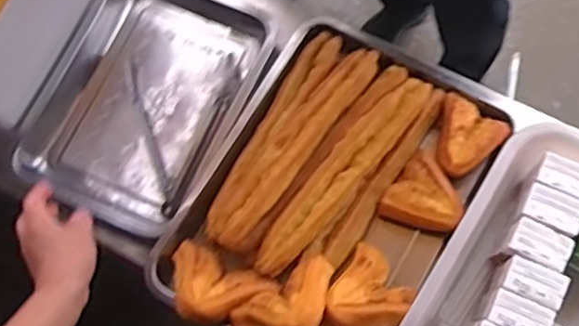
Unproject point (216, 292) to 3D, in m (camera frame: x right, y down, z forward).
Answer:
(-0.085, 0.153, 0.786)

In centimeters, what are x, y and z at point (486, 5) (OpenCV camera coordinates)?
(33.7, -27.0, 110.6)

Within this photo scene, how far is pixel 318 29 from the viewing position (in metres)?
0.913

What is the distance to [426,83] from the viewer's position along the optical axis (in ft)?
2.784

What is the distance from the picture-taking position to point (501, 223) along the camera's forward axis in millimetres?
823

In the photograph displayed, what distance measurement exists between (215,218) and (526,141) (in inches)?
15.46

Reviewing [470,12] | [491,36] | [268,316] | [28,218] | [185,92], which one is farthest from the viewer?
[491,36]

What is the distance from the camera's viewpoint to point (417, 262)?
835 mm

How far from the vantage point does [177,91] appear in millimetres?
954

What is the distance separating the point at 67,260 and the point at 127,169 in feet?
1.076

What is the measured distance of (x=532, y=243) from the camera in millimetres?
718

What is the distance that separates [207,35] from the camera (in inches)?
37.97

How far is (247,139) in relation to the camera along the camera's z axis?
0.888 meters

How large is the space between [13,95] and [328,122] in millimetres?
418

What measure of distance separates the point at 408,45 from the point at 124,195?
102.6 centimetres

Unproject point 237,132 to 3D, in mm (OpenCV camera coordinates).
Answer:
(-67, -40, 883)

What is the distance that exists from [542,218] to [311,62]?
14.61 inches

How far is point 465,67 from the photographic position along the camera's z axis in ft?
4.531

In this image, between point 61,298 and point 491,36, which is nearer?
point 61,298

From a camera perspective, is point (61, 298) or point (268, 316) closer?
point (61, 298)

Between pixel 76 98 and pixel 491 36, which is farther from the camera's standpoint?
pixel 491 36

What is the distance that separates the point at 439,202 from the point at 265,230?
221 millimetres

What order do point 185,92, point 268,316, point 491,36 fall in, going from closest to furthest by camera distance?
point 268,316 → point 185,92 → point 491,36
